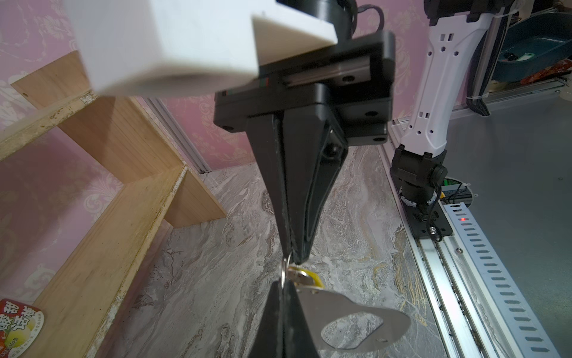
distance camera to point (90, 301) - 0.312 m
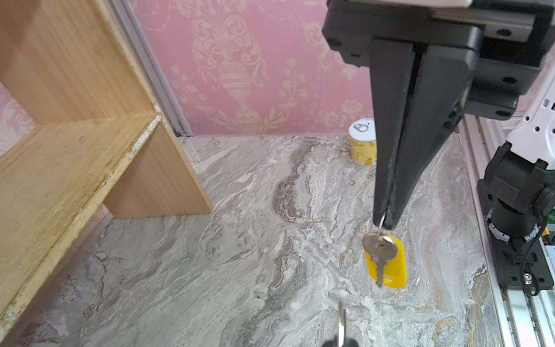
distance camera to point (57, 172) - 0.473 m
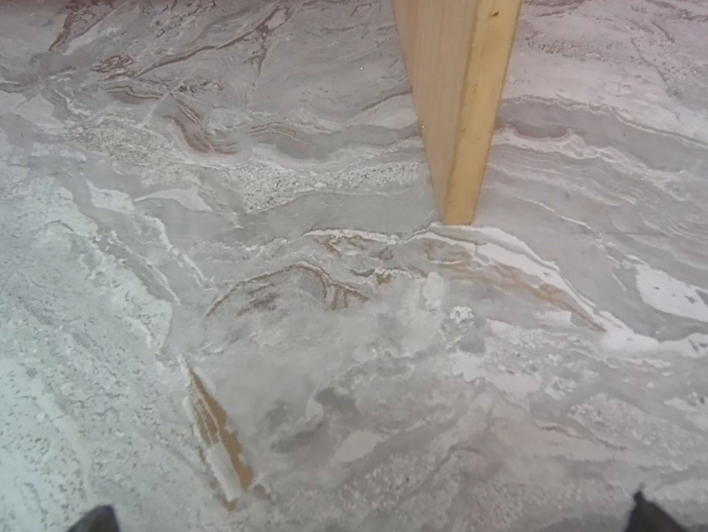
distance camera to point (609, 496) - 0.170 m
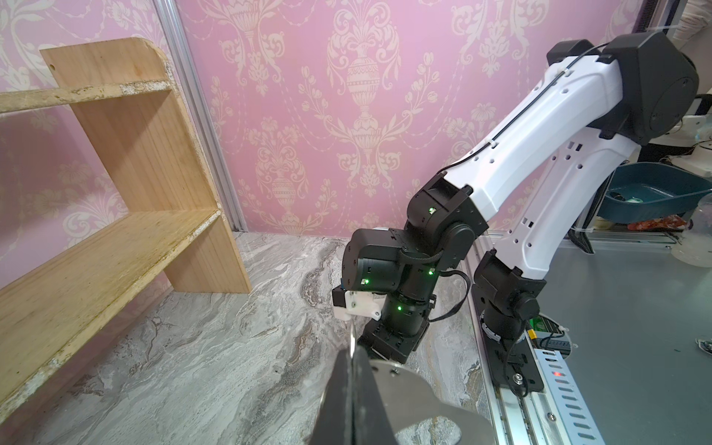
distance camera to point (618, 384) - 0.372 m
